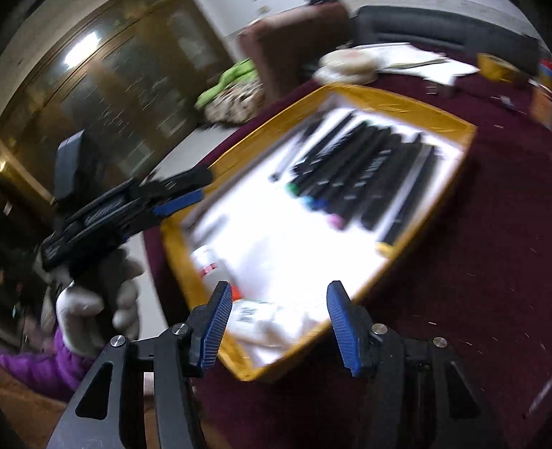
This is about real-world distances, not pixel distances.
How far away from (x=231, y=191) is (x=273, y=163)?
62mm

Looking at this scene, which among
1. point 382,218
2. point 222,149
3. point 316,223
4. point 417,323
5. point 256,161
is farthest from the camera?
point 222,149

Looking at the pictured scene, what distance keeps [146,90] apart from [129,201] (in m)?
2.891

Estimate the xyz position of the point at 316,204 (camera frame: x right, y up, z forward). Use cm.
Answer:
(3.9, 1.9, 20.5)

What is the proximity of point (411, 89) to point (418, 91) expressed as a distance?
0.014 m

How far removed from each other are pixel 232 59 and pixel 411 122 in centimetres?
319.4

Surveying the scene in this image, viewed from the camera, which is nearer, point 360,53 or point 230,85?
point 360,53

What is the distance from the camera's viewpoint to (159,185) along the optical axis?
14.0 cm

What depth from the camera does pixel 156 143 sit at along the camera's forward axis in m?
2.428

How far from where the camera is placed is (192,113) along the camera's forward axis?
2.511 m

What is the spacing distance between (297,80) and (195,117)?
74.57 inches

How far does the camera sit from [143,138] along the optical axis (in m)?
2.277

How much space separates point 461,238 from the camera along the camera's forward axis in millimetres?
133

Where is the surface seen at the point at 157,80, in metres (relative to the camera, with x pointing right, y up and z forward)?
(-1.468, 1.802, 1.990)

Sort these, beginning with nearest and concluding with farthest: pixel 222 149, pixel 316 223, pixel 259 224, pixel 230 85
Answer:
pixel 316 223 → pixel 259 224 → pixel 222 149 → pixel 230 85

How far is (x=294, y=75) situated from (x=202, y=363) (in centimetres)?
149.3

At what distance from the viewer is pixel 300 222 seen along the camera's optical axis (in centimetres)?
20.4

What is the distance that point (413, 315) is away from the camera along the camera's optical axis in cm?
12.3

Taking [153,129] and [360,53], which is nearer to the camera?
[360,53]

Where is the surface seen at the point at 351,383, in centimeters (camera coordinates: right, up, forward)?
(5.2, -10.7, 11.4)

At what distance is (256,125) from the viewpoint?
1.143 ft

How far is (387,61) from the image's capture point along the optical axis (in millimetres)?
309

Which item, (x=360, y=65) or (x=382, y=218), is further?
(x=360, y=65)
